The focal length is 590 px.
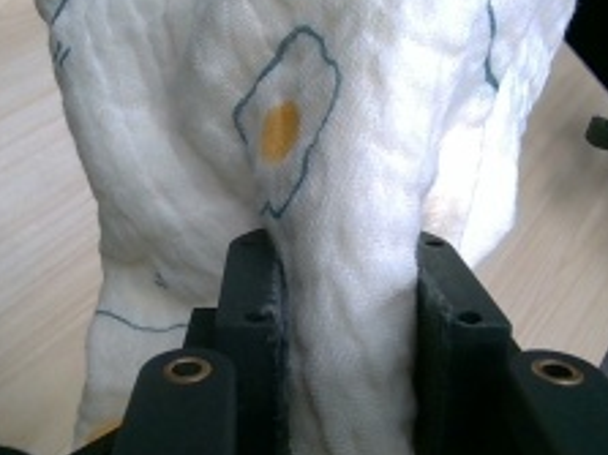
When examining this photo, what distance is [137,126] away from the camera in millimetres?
108

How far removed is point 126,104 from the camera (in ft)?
0.354

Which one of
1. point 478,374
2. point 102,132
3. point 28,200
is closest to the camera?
point 478,374

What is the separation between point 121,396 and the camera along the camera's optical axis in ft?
0.372

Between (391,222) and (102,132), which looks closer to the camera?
(391,222)

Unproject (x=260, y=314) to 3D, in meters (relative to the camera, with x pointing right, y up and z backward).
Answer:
(-0.006, -0.012, -0.079)

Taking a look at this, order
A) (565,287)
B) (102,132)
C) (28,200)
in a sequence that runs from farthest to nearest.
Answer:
1. (565,287)
2. (28,200)
3. (102,132)

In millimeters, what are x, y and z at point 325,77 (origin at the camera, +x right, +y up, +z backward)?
(3, 22, -89)

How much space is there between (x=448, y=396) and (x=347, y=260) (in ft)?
0.075

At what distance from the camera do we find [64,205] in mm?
296

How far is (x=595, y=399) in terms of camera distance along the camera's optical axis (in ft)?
0.219

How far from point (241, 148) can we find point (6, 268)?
219mm

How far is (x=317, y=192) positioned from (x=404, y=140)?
1.5 cm

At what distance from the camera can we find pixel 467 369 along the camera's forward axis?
0.251 feet

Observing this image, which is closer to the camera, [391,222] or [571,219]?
[391,222]

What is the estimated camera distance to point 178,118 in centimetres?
10.7

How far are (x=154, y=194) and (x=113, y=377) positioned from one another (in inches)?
1.47

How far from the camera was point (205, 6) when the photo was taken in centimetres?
9.8

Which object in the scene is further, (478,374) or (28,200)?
(28,200)

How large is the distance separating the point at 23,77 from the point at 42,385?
0.159 m

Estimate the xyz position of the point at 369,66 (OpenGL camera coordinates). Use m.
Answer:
(0.009, 0.023, -0.087)

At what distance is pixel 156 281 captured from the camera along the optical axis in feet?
0.398

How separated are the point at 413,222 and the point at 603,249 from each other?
1.478 ft
